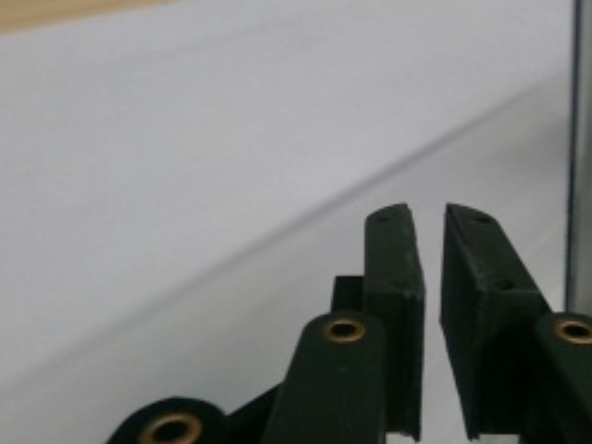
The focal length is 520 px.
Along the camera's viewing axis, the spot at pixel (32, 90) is 259mm out.
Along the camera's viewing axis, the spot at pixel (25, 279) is 192mm out.
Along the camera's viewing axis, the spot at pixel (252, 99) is 272mm out.
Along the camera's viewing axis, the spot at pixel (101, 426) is 161mm out.
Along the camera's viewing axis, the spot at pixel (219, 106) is 265mm out.
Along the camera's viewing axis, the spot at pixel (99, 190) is 221mm out.
